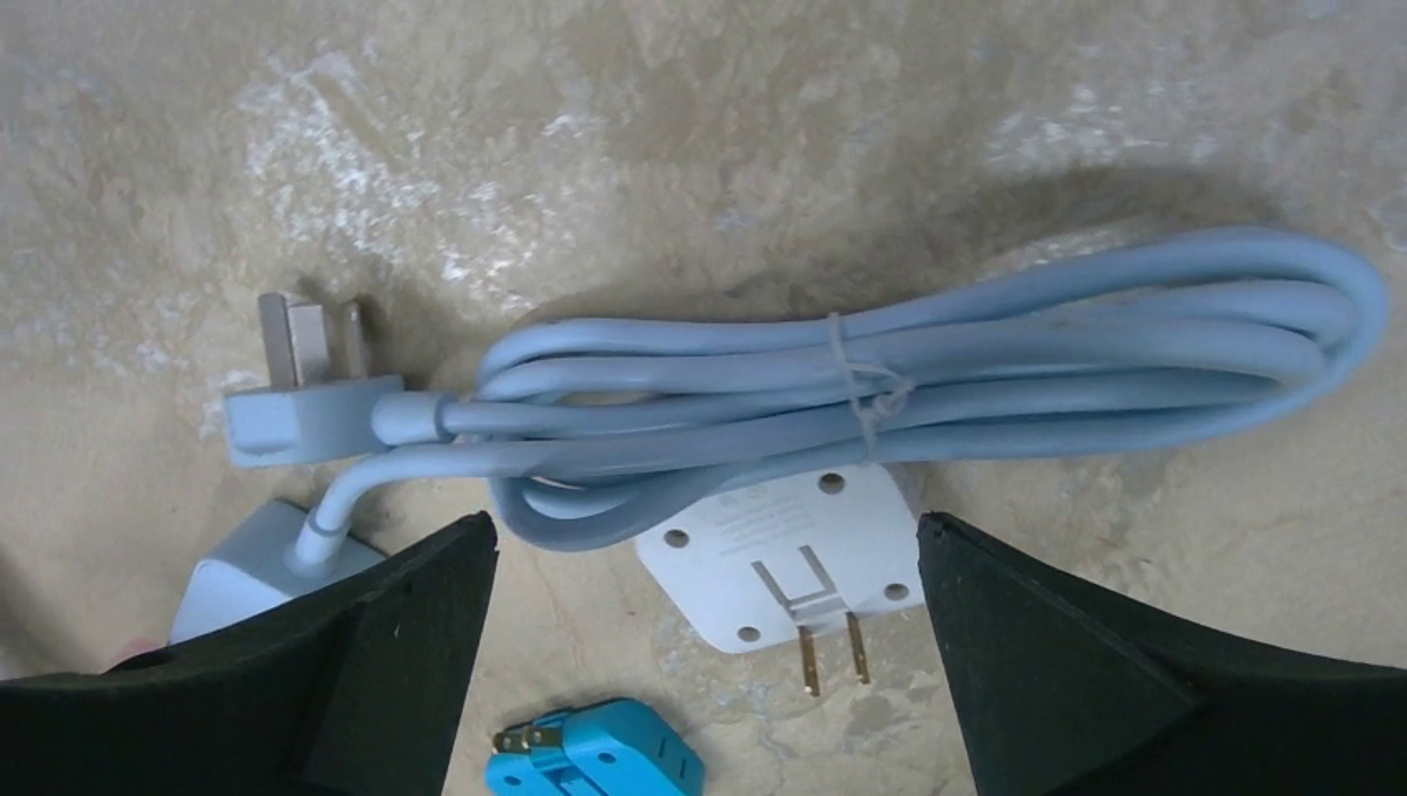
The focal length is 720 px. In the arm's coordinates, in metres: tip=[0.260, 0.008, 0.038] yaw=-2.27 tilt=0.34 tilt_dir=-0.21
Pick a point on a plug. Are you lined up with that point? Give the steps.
Plug: pixel (296, 422)
Where the gripper would land: (718, 493)
Gap right in the image ≈ -0.083 m
Gap up in the image ≈ 0.022 m
Image right, in the arm's axes = (cos(yaw), sin(yaw)) = (cos(-2.27), sin(-2.27)) = (-0.644, -0.765)
Image up, in the arm's axes = (-sin(yaw), cos(yaw)) = (0.765, -0.644)
Move = gap right * image right + gap up * image up = -0.083 * (-0.644, -0.765) + 0.022 * (0.765, -0.644) = (0.070, 0.049) m
Target = tip + move = (0.260, 0.008) + (0.070, 0.049) = (0.330, 0.057) m
Length of the move = sqrt(0.070^2 + 0.049^2) = 0.085 m
Lined up (within 0.02 m)? 0.085 >= 0.02, so no
